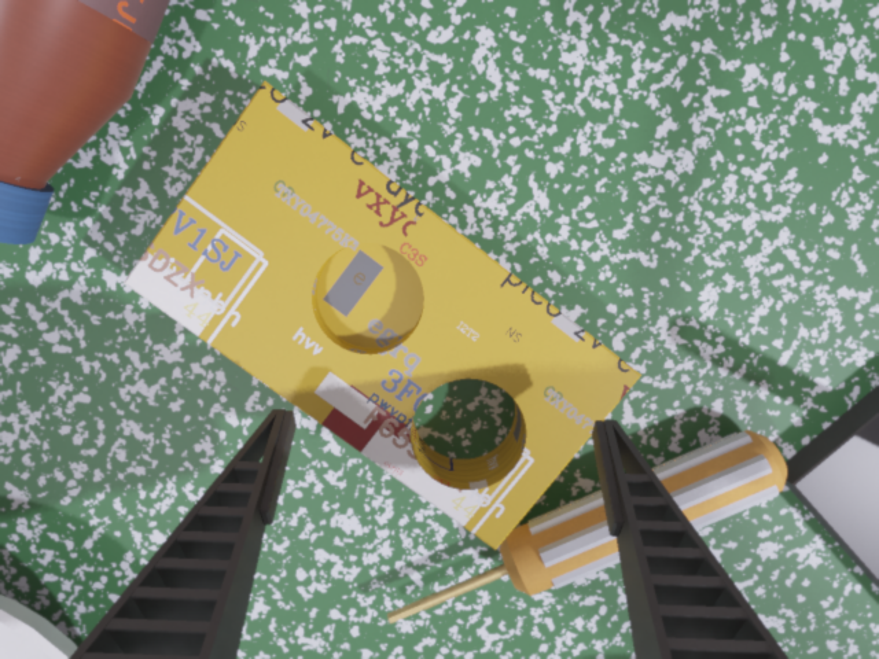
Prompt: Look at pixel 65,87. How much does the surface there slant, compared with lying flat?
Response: 58°.

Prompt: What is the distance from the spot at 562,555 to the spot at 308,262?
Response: 9.8 cm.

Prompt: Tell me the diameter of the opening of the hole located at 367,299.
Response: 2.7 cm.

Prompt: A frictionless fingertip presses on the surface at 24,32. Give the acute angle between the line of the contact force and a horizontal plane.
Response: 58°.

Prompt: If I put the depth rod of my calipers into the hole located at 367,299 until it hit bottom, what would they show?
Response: 0.8 cm.

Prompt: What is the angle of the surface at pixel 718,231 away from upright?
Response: 90°.

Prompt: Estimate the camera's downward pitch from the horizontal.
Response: 81°.

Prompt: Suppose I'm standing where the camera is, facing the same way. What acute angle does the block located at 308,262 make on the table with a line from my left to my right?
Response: 38°.

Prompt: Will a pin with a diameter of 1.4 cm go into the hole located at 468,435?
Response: Yes.

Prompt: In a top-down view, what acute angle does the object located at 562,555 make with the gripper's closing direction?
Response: 26°.

